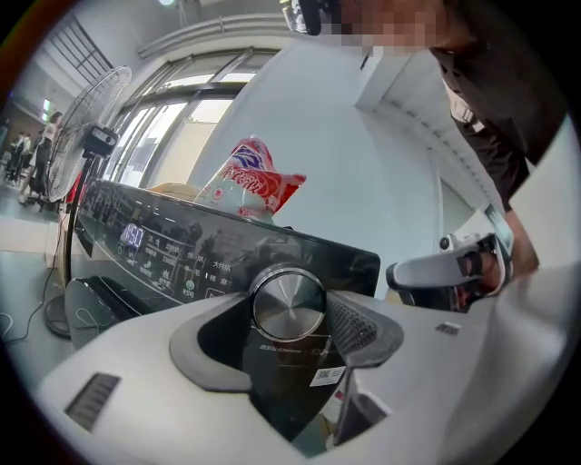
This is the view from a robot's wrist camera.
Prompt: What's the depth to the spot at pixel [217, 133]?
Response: Approximately 95.5 cm.

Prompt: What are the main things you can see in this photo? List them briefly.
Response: Black appliance panel, metal knob, snack-style bag, fan, windows, person, gripper

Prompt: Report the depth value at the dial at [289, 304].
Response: 11.0 cm or so.

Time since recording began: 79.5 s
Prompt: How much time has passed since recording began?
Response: 79.5 s

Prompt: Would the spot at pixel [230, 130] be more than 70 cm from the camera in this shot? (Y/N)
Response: Y.

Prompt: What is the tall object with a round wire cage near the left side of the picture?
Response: A standing fan

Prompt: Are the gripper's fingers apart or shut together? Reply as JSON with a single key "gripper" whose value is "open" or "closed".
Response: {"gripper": "open"}

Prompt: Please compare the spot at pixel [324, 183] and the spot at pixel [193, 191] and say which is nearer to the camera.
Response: The spot at pixel [193, 191] is closer.

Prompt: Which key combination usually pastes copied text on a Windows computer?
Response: Ctrl+V

